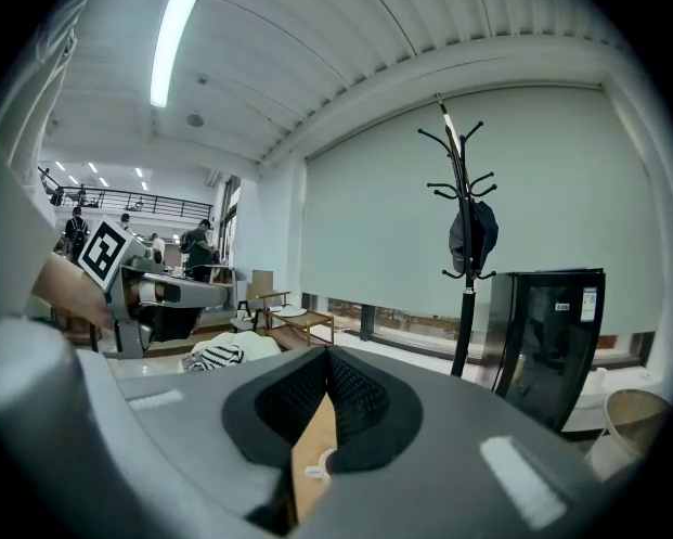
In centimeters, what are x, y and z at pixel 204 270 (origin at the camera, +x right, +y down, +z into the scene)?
(-234.6, 3.3, 242.5)

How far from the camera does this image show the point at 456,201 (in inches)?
37.92

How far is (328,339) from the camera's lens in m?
1.41

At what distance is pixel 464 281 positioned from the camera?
0.95 metres

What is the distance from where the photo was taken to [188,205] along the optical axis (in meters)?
5.21

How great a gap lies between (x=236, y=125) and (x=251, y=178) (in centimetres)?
105.9

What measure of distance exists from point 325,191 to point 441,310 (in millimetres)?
1641

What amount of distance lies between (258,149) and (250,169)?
1.555 feet

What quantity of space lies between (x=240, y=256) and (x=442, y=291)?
10.972 feet

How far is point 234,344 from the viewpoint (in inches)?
46.16

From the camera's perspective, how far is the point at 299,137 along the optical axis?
1663 millimetres

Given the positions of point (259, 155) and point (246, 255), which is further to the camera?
point (246, 255)

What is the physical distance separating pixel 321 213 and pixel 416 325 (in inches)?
59.00

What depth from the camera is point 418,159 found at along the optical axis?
1109 mm

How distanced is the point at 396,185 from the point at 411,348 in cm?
135.7

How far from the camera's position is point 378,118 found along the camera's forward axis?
4.229 feet

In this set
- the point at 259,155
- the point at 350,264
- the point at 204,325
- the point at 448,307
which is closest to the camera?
the point at 448,307

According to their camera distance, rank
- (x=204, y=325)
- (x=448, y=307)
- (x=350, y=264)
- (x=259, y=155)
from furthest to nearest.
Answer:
(x=259, y=155), (x=204, y=325), (x=350, y=264), (x=448, y=307)

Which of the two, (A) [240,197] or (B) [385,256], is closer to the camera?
(B) [385,256]

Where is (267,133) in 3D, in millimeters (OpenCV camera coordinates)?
(-950, -1880, 1759)

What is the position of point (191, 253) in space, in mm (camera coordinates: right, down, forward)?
(-2501, -267, 2244)

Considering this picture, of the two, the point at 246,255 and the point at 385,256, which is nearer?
the point at 385,256

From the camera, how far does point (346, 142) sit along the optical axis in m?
1.57
